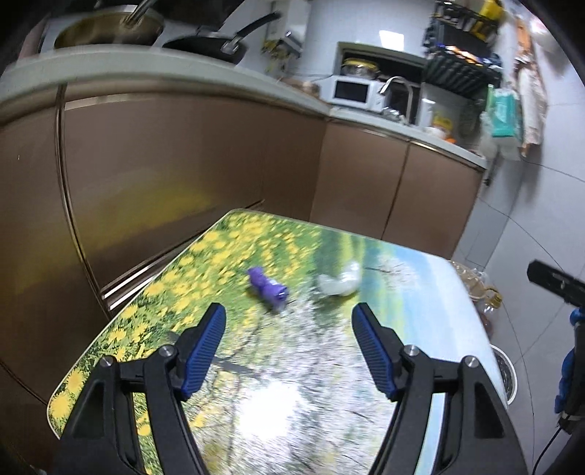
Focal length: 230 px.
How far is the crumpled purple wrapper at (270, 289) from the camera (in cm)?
31.8
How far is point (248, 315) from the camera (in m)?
0.282
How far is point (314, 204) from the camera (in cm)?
131.9
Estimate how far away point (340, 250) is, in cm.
45.6
